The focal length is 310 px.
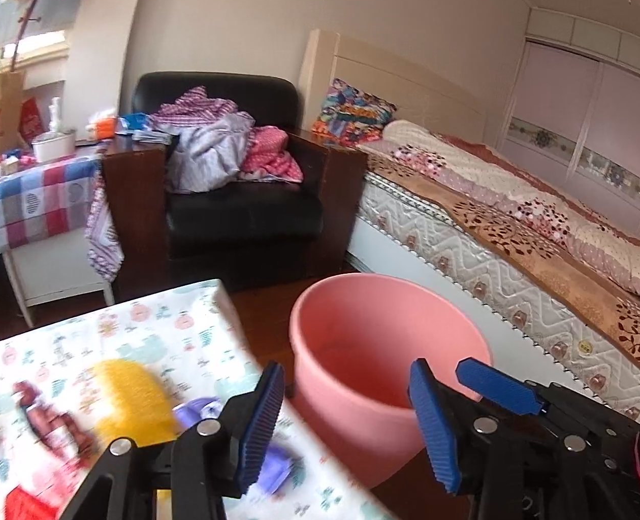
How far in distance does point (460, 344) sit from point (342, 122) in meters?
1.401

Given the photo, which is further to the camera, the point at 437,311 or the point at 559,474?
the point at 437,311

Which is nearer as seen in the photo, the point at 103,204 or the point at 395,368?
the point at 395,368

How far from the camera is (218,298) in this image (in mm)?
359

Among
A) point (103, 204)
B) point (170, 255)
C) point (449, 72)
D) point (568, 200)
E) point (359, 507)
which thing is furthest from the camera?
point (449, 72)

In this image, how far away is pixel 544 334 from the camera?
26.94 inches

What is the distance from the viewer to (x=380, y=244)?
120.9 cm

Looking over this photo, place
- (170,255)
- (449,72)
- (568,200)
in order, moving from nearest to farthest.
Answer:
(170,255)
(568,200)
(449,72)

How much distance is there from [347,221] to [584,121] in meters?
2.634

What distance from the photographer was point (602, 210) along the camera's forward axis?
191.8 centimetres

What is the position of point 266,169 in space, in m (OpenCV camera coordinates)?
(-0.208, -0.348, 1.156)

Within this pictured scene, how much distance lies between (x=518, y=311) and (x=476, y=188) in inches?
21.16

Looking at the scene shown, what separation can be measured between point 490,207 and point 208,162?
0.982 metres

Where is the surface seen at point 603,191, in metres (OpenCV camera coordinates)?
(2.472, -0.698, 1.880)

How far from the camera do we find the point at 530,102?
91.86 inches

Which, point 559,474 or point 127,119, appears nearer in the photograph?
point 559,474

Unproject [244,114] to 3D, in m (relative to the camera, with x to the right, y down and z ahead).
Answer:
(-0.317, -0.599, 1.164)

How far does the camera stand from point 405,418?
22.0 centimetres

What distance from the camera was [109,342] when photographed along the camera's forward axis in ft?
0.896

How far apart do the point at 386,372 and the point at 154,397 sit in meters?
0.348

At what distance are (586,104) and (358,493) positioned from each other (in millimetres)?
3339

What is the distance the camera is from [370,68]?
1563 millimetres

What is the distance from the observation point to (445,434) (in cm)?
7.0
